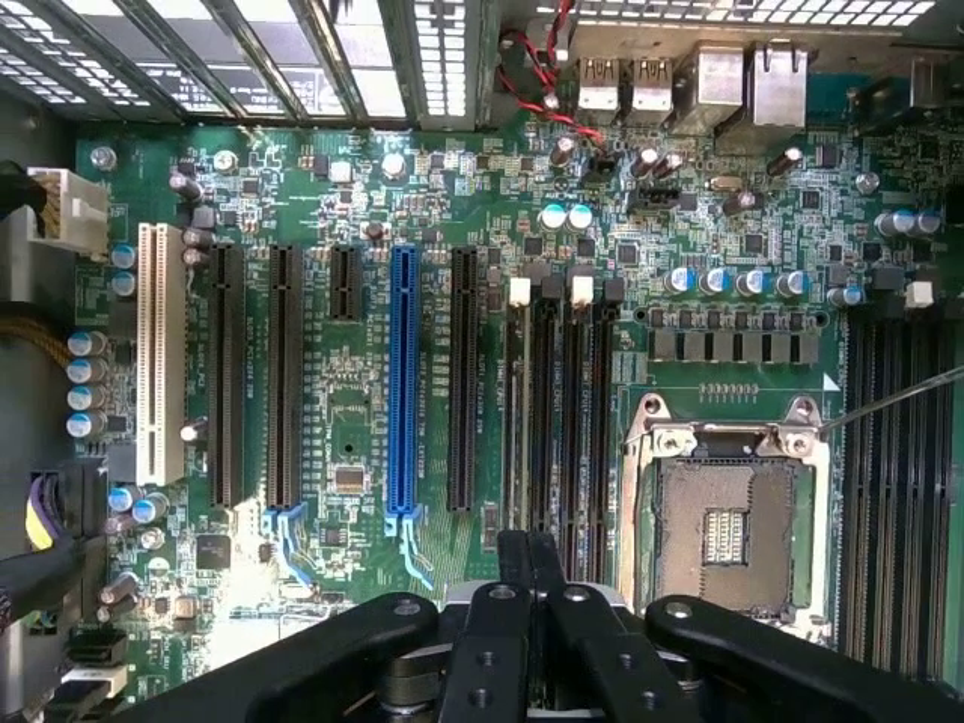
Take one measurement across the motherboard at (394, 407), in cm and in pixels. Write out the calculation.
Real span ≈ 26.6 cm
Edge pixels: (98, 413), (845, 399)
Span in pixels = √((845 − 98)² + (413 − 399)²) = 747 px
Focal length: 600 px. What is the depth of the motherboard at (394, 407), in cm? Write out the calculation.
Depth = focal length × real span / span in pixels = 600 × 26.6 / 747 = 21.4 cm
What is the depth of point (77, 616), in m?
0.193
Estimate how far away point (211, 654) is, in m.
0.208
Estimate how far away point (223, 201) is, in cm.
20.6
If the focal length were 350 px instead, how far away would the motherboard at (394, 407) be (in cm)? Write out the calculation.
Depth = focal length × real span / span in pixels = 350 × 26.6 / 747 = 12.5 cm
